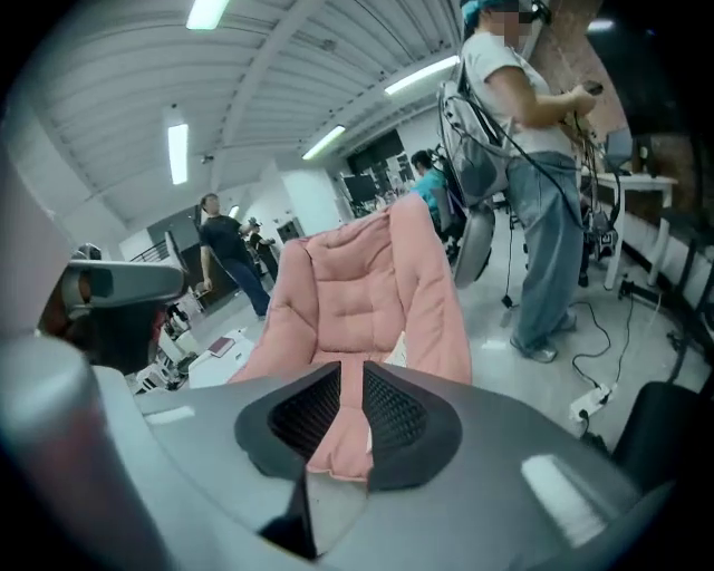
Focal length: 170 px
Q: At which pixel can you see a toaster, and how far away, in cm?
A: Not visible.
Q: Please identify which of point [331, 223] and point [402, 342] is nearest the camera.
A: point [402, 342]
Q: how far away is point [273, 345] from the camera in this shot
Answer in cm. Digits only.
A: 49.9
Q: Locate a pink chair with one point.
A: [357, 301]
